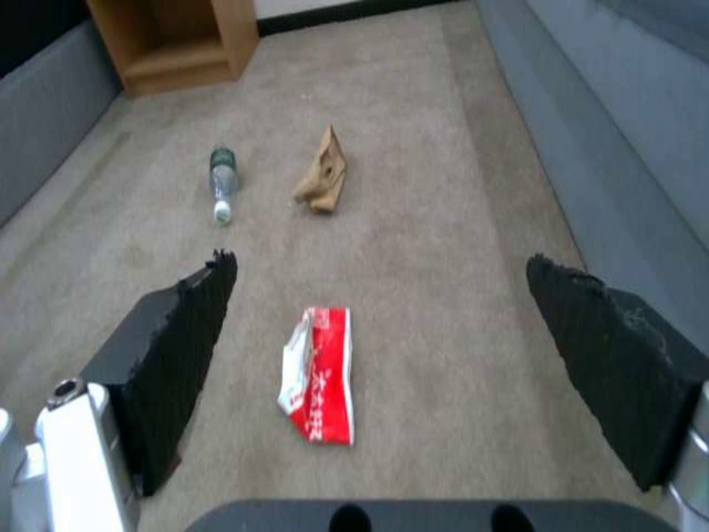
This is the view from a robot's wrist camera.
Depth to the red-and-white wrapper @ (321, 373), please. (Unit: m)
Maybe 0.494 m.
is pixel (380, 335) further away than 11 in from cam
Yes.
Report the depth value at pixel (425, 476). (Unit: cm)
About 41.5 cm from the camera.
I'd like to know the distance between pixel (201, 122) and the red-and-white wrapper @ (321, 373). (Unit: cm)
I'd say 82.4 cm.
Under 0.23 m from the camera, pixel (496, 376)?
No.
